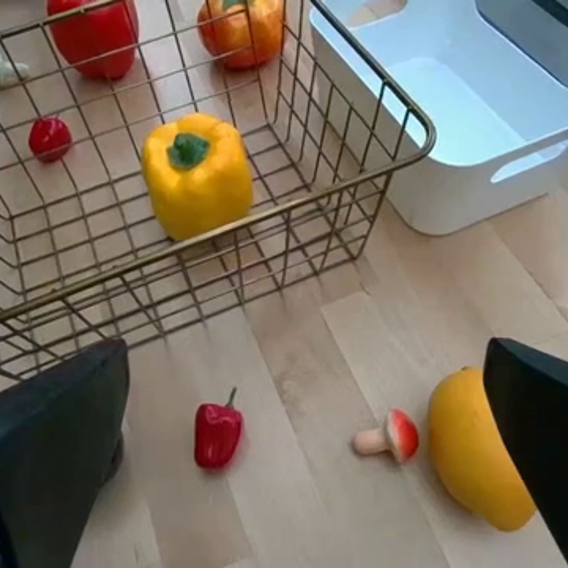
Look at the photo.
Q1. Which direction, right or left, would you tug the yellow pepper near 196,168 to get it farther from the middle of the image?
A1. left

Q2. After a vertical cut through the gripper's center, which piece, right or left, should I keep to hold on to the yellow pepper near 196,168?
A2. left

